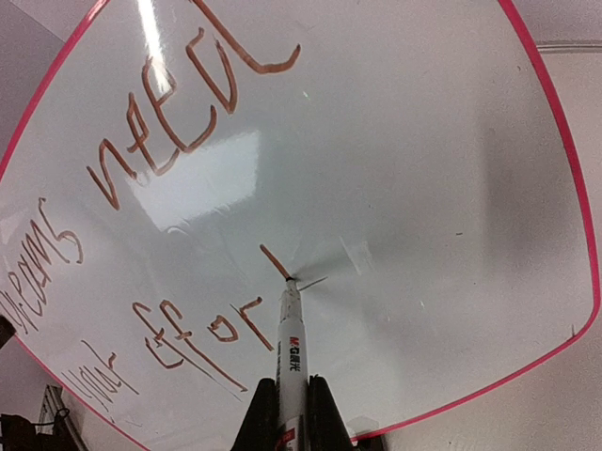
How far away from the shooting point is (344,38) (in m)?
0.10

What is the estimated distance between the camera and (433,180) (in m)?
0.12

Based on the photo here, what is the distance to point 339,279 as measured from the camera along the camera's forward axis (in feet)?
0.47

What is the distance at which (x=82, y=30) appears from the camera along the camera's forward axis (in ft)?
0.34

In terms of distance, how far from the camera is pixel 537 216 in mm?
118

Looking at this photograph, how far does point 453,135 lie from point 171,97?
0.11m

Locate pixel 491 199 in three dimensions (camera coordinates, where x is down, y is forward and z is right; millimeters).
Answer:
(-11, 118, 83)

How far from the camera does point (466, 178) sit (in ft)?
0.38

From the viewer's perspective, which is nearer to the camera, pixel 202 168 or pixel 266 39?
pixel 266 39

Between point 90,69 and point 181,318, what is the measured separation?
0.444 feet

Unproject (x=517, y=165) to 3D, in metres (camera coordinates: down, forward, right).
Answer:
(-0.025, 0.110, 0.092)

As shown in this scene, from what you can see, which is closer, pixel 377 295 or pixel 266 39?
pixel 266 39

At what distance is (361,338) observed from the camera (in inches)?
6.22

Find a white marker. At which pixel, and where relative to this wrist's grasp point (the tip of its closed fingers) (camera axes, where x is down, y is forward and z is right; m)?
(290, 343), offset (-0.012, 0.009, -0.004)

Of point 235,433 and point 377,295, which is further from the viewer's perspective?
point 235,433

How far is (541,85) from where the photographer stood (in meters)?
0.09

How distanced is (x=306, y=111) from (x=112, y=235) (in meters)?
0.12

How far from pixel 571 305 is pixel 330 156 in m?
0.16
